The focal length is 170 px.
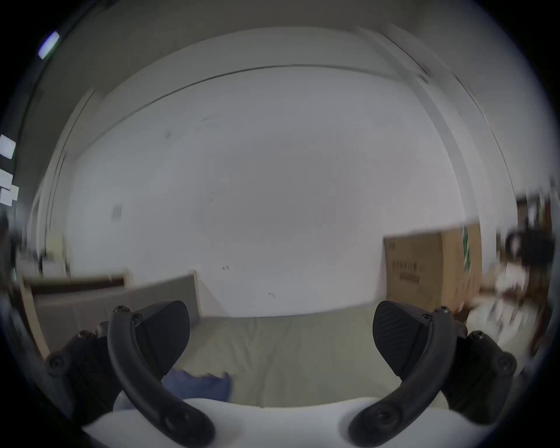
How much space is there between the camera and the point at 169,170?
4.188 feet

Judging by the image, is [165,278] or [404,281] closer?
[404,281]

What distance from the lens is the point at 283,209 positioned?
4.035ft

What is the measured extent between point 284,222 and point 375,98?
181.9 cm

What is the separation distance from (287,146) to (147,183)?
1.39 metres

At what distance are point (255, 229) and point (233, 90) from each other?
1.58m

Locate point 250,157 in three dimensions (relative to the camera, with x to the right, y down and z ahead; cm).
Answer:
(-24.1, -55.5, 128.5)

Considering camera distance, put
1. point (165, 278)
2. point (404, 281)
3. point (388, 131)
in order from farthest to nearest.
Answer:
point (388, 131)
point (165, 278)
point (404, 281)

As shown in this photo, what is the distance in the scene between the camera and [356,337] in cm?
68.0

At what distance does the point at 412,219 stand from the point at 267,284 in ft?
4.55

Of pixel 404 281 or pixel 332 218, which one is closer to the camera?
pixel 404 281

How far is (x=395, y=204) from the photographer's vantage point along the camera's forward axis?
122.2 centimetres

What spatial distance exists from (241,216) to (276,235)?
30.1 centimetres

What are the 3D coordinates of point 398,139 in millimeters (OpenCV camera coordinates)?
(1229, -884, 1283)

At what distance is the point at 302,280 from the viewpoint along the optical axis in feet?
3.81

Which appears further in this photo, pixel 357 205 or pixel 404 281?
pixel 357 205

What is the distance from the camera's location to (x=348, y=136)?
1.31 metres

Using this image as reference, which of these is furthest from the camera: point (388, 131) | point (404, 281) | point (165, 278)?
point (388, 131)

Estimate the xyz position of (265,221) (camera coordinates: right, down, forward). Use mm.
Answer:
(-110, -24, 1218)

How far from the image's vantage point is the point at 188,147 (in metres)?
1.31

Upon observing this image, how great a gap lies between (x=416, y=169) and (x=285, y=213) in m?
1.43

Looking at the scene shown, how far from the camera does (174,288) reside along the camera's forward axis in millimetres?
877

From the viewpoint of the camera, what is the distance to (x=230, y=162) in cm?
128.1
